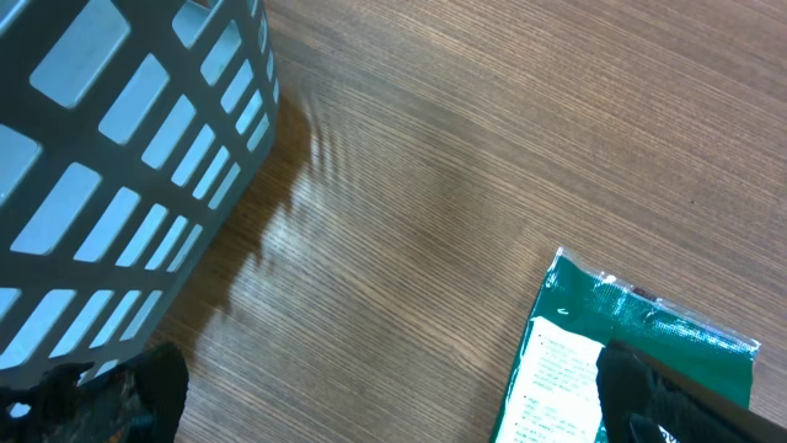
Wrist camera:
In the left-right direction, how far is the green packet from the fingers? 12.3 cm right
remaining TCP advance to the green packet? approximately 12.7 cm
